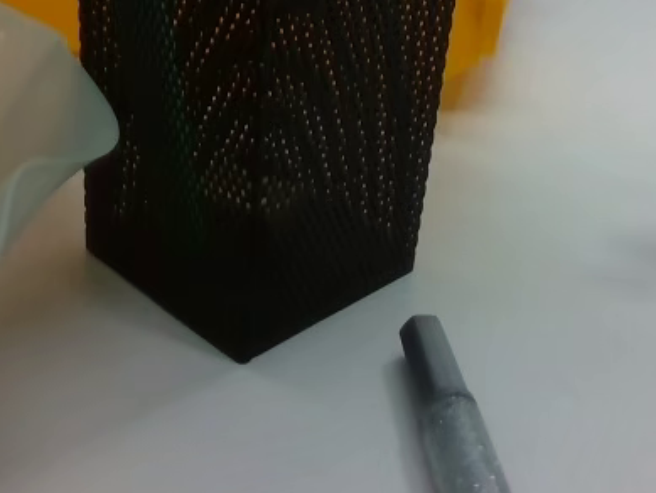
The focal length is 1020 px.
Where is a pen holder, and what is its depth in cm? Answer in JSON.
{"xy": [265, 14], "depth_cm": 21.8}
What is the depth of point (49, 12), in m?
0.420
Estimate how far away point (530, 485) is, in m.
0.238
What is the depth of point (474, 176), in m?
0.369
